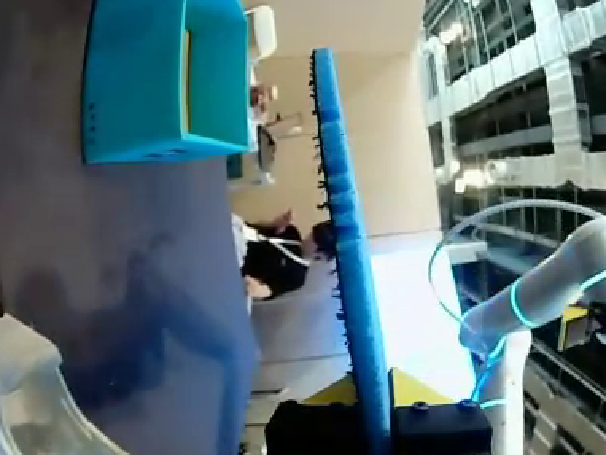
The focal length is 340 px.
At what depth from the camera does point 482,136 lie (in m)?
5.566

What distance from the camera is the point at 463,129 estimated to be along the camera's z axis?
613.3 cm

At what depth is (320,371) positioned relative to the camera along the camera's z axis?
2262 millimetres

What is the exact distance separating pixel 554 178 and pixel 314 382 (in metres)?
4.251

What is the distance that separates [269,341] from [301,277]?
597mm

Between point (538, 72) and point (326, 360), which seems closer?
point (326, 360)

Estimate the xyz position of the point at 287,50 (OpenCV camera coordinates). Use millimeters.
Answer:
(-193, -1413, 2449)

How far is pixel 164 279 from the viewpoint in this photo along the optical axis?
538 mm

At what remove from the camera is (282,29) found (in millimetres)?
2258

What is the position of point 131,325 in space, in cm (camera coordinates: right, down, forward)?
(-24.4, 12.7, 40.8)

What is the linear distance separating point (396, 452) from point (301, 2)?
257.7 cm

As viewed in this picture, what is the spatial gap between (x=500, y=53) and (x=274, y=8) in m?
4.500

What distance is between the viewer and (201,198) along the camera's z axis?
0.767 metres

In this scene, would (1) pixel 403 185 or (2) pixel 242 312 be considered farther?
(1) pixel 403 185

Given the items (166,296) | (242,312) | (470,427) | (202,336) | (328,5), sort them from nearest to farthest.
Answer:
(470,427) → (166,296) → (202,336) → (242,312) → (328,5)

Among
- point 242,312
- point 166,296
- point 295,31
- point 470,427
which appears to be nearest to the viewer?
point 470,427

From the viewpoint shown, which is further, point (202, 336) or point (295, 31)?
point (295, 31)

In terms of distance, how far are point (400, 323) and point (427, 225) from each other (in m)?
0.833

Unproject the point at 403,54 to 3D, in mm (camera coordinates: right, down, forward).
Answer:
(755, -1443, 2436)

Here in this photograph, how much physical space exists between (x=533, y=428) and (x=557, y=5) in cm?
706.1

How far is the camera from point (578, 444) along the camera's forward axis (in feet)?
10.662

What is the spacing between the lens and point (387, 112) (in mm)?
2425

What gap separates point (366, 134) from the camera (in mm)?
2431
